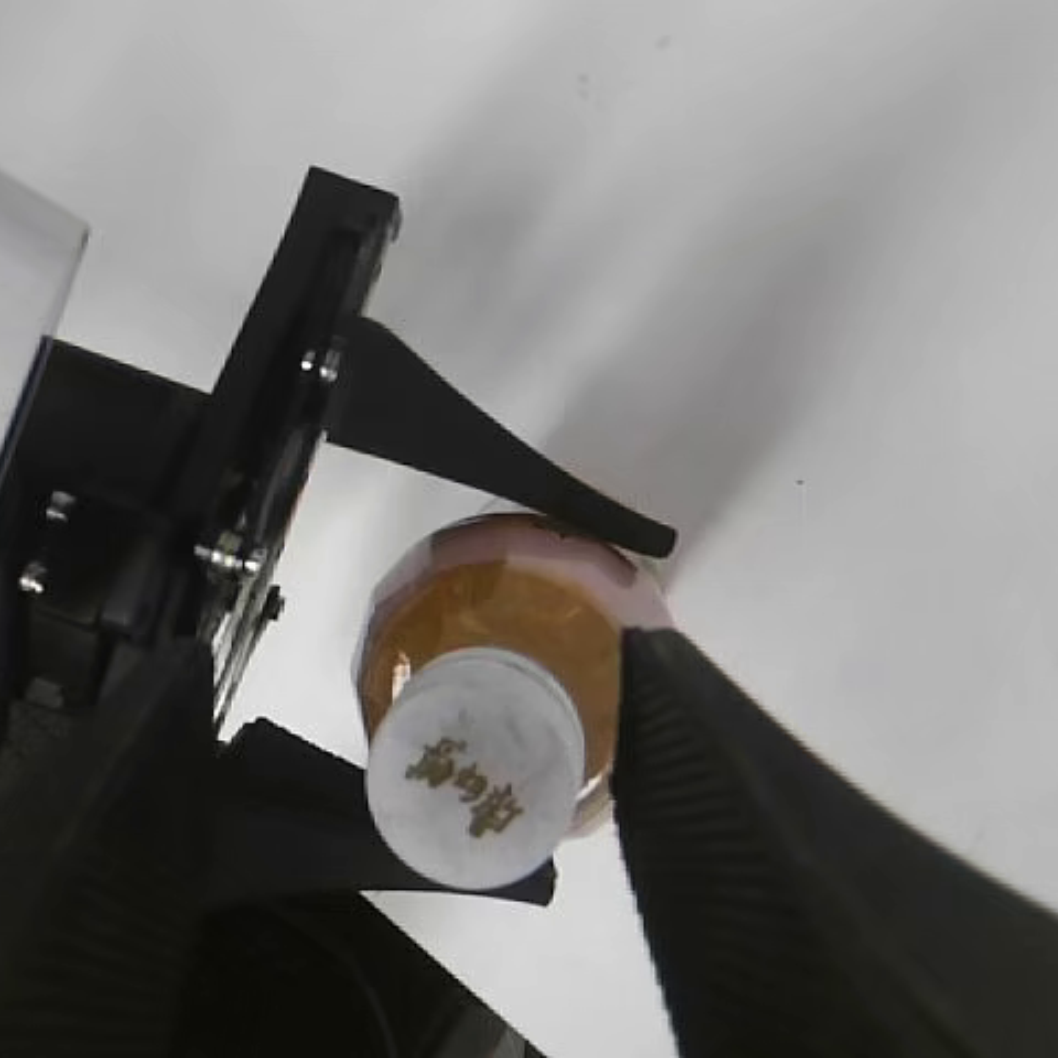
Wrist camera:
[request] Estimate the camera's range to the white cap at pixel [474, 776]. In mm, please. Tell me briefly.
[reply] The estimated depth of the white cap at pixel [474, 776] from the camera is 149 millimetres.
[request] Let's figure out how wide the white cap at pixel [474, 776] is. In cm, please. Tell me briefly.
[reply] The breadth of the white cap at pixel [474, 776] is about 2.9 centimetres.
